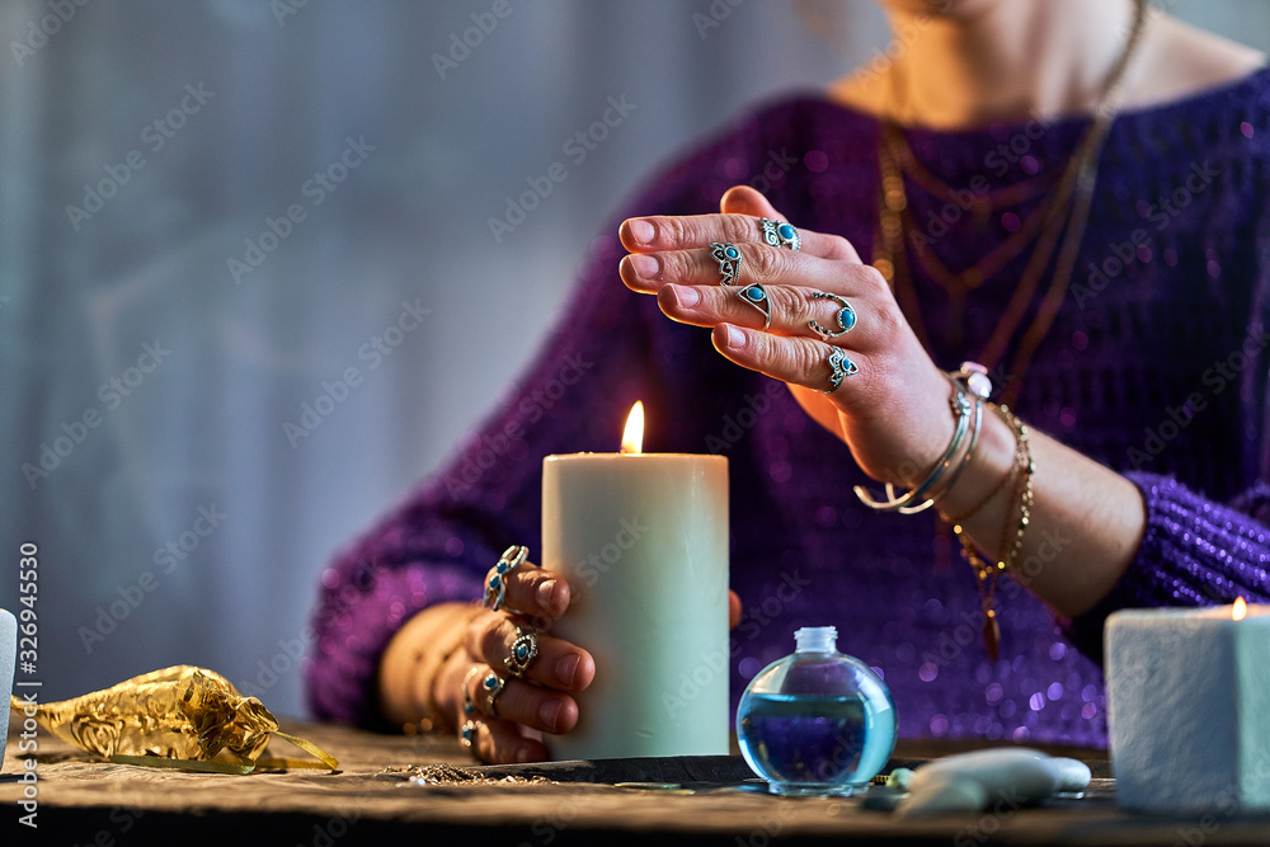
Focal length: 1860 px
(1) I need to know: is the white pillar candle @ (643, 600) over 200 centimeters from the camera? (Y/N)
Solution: N.
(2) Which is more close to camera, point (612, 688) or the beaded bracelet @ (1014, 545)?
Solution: Point (612, 688).
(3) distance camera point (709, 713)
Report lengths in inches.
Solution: 32.5 inches.
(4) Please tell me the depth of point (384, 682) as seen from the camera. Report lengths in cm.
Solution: 114.7 centimeters.
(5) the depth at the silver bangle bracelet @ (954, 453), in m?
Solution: 0.933 meters.
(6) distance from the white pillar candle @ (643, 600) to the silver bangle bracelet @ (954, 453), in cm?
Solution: 20.5 centimeters.
